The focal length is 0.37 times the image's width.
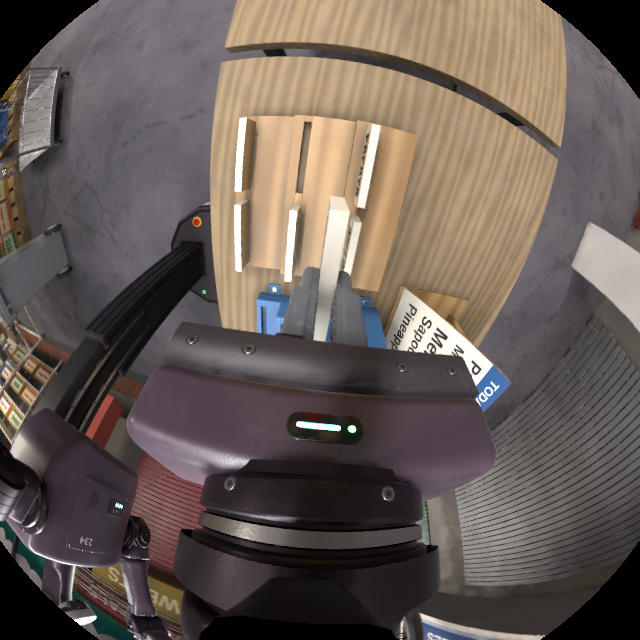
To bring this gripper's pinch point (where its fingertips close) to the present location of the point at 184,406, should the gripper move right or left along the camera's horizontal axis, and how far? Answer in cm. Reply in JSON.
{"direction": "left", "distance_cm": 3.9}

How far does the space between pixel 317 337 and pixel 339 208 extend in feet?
0.283

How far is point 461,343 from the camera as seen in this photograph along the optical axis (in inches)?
13.12

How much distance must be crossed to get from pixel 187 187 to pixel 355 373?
4.574 feet

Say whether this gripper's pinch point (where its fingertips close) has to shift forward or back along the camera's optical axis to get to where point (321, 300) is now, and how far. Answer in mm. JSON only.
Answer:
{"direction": "back", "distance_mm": 19}

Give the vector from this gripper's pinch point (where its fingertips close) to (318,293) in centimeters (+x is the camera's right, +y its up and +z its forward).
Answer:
(-0.5, -1.1, -2.2)

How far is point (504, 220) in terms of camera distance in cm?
32.6

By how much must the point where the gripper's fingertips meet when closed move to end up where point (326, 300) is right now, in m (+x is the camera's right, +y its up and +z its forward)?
(0.000, -0.015, -0.019)

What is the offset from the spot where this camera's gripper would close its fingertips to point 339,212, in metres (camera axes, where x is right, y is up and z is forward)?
(0.006, 0.027, -0.052)

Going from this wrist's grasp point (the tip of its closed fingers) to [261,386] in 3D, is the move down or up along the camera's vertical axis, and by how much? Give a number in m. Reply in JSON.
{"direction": "down", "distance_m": 0.045}

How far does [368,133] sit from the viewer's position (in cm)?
22.0

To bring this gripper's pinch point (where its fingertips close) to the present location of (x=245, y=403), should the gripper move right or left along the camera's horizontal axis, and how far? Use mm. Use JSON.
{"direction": "left", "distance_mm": 23}

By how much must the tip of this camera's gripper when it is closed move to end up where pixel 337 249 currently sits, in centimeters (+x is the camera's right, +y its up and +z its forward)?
(0.5, 1.1, -4.0)

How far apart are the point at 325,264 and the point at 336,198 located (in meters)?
0.055

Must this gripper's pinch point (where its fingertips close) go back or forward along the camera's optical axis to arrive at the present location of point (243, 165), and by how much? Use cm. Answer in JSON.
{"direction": "forward", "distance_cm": 10.1}

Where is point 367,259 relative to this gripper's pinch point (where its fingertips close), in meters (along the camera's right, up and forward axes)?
(0.070, 0.068, 0.192)

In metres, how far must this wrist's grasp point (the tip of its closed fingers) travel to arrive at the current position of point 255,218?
0.257

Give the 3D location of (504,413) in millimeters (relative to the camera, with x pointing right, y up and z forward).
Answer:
(2550, -1292, 2347)

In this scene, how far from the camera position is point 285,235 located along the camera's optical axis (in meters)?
0.350

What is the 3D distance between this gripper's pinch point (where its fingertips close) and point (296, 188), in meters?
0.226
